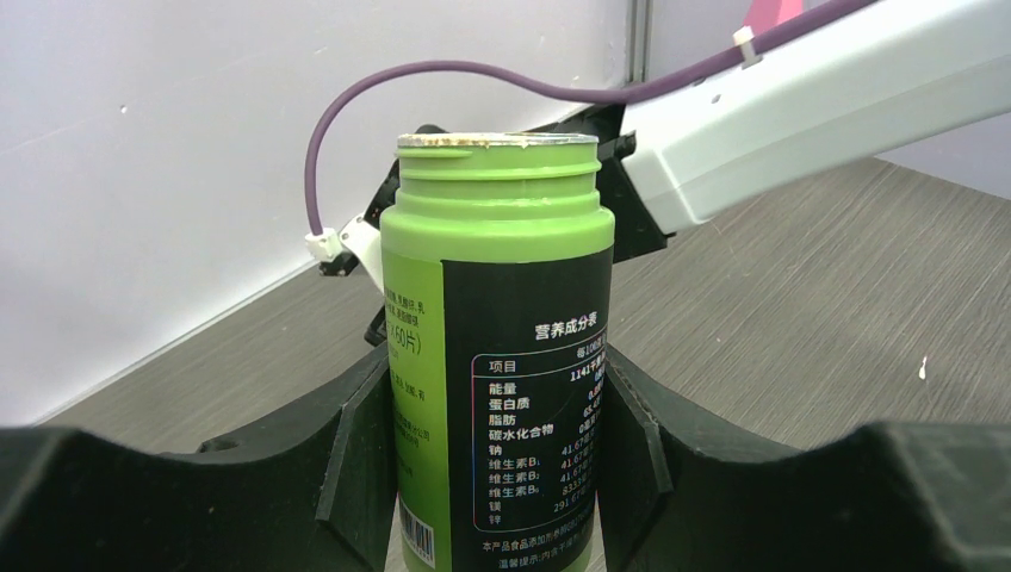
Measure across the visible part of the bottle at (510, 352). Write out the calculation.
True size ≈ 4.5 cm
Edges: (389, 352), (603, 352)
Size in the image = 603 - 389 = 214 px
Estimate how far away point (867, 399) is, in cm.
42.6
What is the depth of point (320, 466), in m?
0.076
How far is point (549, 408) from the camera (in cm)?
10.2
